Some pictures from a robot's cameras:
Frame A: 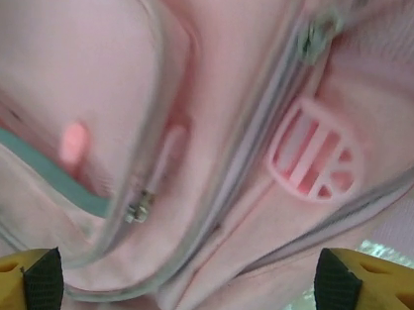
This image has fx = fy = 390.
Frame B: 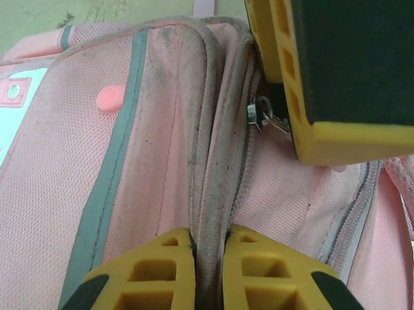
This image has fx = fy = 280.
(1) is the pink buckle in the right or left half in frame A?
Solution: Right
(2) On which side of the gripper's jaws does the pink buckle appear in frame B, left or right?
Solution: Left
